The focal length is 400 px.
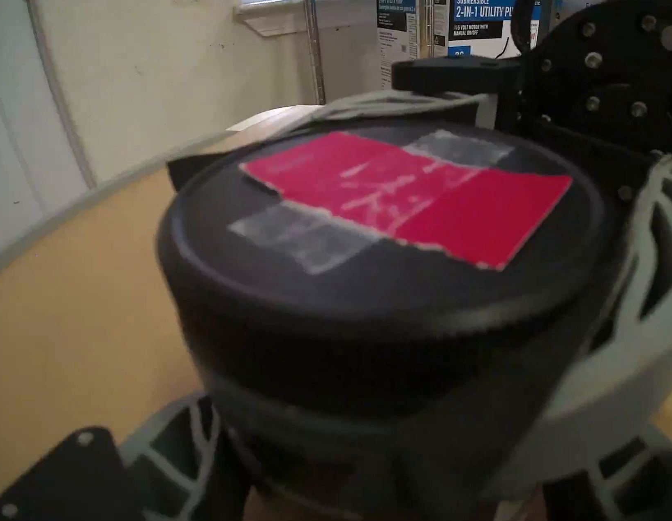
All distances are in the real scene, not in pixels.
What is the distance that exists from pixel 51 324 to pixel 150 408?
7.9 cm

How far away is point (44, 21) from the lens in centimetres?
70.8

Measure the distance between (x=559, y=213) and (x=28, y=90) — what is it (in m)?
1.038

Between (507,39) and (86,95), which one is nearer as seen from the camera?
(507,39)

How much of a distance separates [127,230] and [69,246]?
3.4 cm

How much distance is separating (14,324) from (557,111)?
0.788ft

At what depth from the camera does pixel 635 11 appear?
8.7cm

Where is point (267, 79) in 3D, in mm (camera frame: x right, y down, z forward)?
(-164, -418, 930)

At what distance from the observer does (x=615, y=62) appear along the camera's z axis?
3.76 inches

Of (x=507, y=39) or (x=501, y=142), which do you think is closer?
(x=501, y=142)

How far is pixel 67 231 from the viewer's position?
0.813 feet

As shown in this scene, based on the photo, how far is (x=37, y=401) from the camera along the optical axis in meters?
0.139

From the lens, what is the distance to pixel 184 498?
72mm

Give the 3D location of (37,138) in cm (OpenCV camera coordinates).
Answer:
(-64.2, -25.8, 82.3)

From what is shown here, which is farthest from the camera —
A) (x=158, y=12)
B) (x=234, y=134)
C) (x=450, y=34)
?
(x=158, y=12)

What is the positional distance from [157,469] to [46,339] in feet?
0.419

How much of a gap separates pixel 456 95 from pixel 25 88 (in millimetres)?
987

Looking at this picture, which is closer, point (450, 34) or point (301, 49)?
point (450, 34)

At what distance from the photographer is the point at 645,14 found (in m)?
0.084

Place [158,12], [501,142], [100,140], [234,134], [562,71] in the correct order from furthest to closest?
[100,140] > [158,12] > [234,134] > [562,71] > [501,142]

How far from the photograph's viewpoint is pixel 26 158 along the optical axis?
2.735ft

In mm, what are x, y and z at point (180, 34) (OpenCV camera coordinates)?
(-333, -468, 821)

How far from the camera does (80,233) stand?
243 mm
